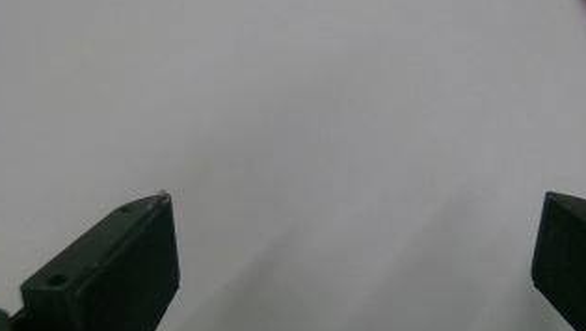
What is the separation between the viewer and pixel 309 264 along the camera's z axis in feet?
0.404

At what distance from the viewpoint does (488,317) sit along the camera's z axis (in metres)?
0.107

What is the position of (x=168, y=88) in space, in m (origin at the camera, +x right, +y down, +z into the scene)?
(-0.051, -0.032, 0.171)

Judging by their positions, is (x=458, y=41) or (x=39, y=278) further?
(x=458, y=41)

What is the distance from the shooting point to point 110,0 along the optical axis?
0.682 ft

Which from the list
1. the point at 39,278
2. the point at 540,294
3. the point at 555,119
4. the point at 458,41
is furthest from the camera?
the point at 458,41

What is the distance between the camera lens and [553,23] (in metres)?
0.153

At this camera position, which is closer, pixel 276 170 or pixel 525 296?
pixel 525 296

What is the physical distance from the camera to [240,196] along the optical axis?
0.458 ft

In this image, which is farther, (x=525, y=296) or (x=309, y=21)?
(x=309, y=21)

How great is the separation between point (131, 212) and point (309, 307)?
0.060m

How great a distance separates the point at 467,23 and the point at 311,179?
0.299 feet

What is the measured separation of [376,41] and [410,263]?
91 millimetres

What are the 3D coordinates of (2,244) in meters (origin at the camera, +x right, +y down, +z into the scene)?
(-0.104, 0.028, 0.147)

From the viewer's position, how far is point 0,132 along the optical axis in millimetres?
175

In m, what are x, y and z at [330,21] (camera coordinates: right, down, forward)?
(0.016, -0.061, 0.174)

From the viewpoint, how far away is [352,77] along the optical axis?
15.7 centimetres

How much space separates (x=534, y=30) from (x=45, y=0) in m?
0.231

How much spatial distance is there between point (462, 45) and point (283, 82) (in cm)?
7.1

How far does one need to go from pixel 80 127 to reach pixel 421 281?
14.4 centimetres

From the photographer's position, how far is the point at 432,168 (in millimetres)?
132

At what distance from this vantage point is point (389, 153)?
0.138 m

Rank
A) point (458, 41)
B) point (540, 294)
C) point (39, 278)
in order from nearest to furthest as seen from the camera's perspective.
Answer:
point (39, 278) < point (540, 294) < point (458, 41)
